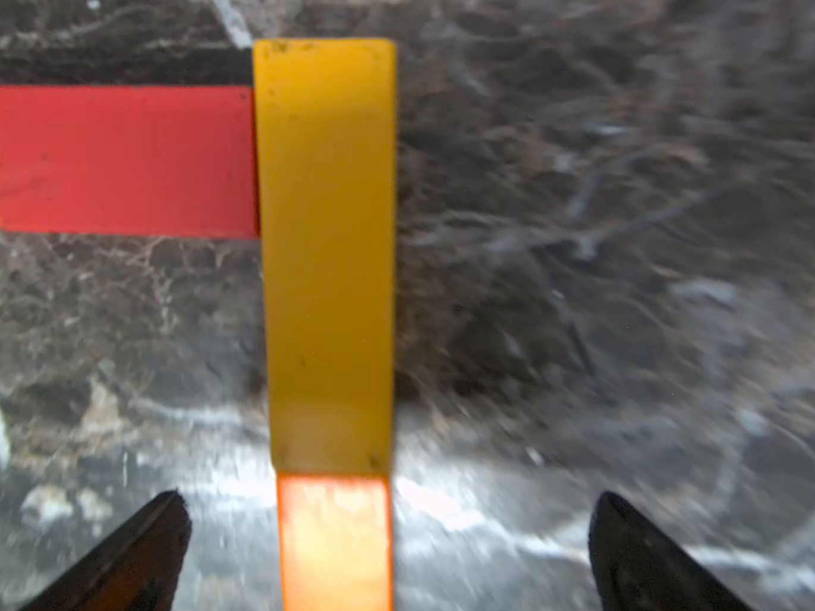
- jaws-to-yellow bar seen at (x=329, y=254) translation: 0.5 inches to the left, then 2.1 inches up, then 0.7 inches forward
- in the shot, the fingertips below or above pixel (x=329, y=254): below
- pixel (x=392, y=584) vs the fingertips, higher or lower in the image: lower
